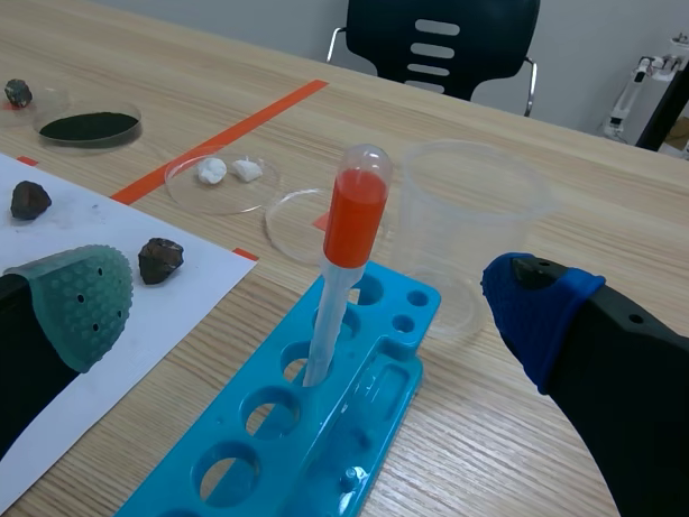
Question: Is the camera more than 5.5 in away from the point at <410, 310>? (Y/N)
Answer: Y

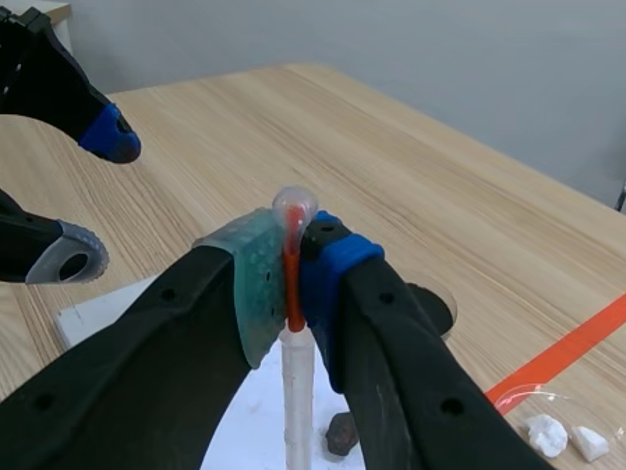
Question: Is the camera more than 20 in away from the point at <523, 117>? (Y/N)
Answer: Y

